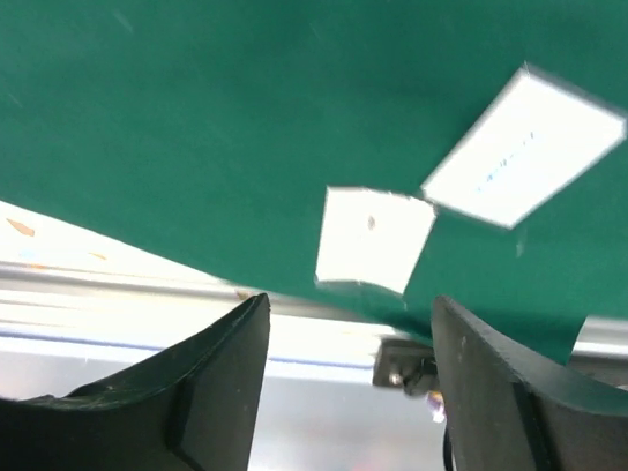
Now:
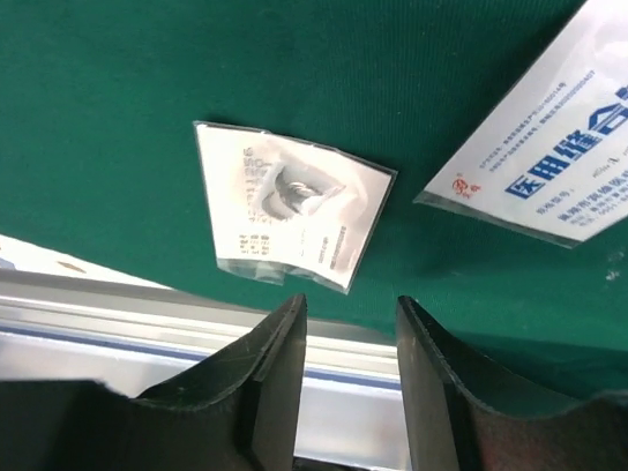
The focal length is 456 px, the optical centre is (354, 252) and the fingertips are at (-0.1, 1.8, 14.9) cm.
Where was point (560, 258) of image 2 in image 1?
[489, 237]
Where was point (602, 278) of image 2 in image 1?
[513, 253]
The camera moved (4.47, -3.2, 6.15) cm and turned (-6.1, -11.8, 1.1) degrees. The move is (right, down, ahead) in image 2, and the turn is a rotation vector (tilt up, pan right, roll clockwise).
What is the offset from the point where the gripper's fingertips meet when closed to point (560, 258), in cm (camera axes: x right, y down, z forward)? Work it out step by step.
Match in image 1: (489, 237)
Lens distortion: small
Corrected for the turn = (489, 237) rotated by (6.1, 11.8, -1.1) degrees = (601, 180)
Disparity in y = 180 - 258 = -78 px
Pixels from centre = 180 - 252 = -72 px
Depth = (focal length * move down - pixels from centre * move ahead) / disparity = (456 * (-3.2) - (-72) * 6.15) / (-78) = (-1459.2 - (-442.8)) / (-78) = -1016.4 / (-78) = 13.0 cm
Right of the camera = (x - centre x) * depth / focal length = (560 - 354) * 13.0 / 456 = 5.9 cm
Down from the camera = (y - centre y) * depth / focal length = (258 - 252) * 13.0 / 456 = 0.2 cm
From the fingertips = (right, down, depth) - fingertips = (5.9, 0.2, 13.0) - (-0.1, 1.8, 14.9) = (6.0, -1.6, -1.9) cm
Between the fingers? no
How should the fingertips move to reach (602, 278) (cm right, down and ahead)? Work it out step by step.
Match in image 1: (513, 253)
Lens distortion: small
Corrected for the turn = (513, 253) rotated by (6.1, 11.8, -1.1) degrees = (629, 197)
Disparity in y = 197 - 278 = -81 px
Pixels from centre = 197 - 252 = -55 px
Depth = (focal length * move down - pixels from centre * move ahead) / disparity = (456 * (-3.2) - (-55) * 6.15) / (-81) = (-1459.2 - (-338.25)) / (-81) = -1120.95 / (-81) = 13.8 cm
Right of the camera = (x - centre x) * depth / focal length = (602 - 354) * 13.8 / 456 = 7.5 cm
Down from the camera = (y - centre y) * depth / focal length = (278 - 252) * 13.8 / 456 = 0.8 cm
From the fingertips = (right, down, depth) - fingertips = (7.5, 0.8, 13.8) - (-0.1, 1.8, 14.9) = (7.6, -1.0, -1.1) cm
Between the fingers? no
